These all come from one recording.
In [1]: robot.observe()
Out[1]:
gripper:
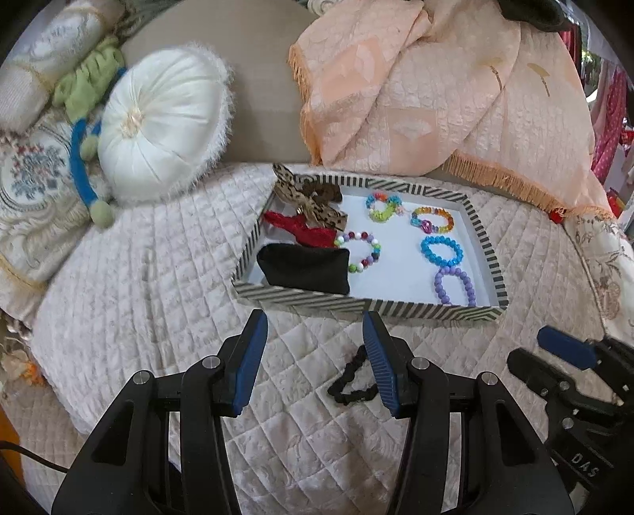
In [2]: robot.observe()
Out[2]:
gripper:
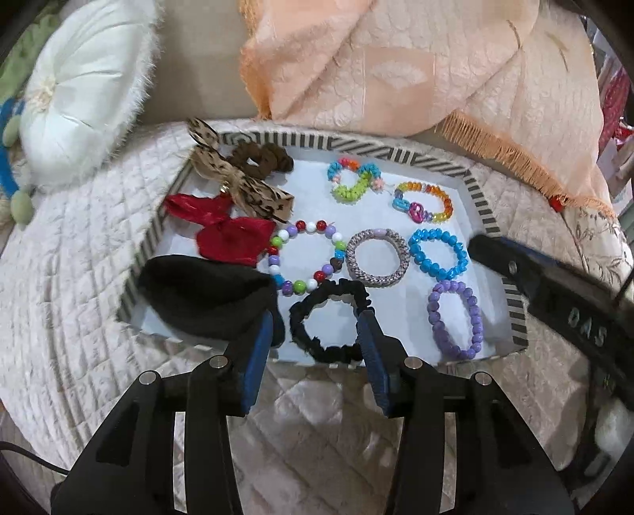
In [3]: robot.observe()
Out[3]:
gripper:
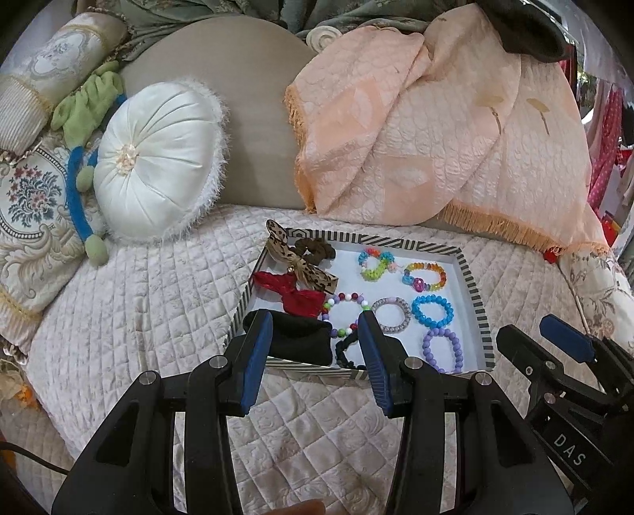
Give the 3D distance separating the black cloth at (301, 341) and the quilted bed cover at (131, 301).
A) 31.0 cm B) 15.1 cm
A)
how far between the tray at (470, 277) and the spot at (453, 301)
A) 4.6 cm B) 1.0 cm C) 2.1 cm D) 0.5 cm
A)
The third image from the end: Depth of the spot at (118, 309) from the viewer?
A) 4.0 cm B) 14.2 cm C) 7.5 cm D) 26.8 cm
D)
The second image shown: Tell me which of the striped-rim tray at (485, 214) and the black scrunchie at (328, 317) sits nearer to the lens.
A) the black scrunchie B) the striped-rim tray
A)
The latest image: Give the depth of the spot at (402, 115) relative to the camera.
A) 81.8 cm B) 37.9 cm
B)
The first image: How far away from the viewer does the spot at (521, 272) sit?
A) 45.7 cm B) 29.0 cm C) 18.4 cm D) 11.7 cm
B)
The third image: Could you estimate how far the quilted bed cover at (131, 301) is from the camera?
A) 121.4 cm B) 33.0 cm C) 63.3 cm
B)
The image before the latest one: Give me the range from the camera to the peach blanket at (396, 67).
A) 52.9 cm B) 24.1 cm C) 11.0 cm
B)
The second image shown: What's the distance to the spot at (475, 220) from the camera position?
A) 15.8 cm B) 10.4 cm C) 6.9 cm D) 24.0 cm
D)
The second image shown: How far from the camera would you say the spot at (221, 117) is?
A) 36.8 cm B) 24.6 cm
A)
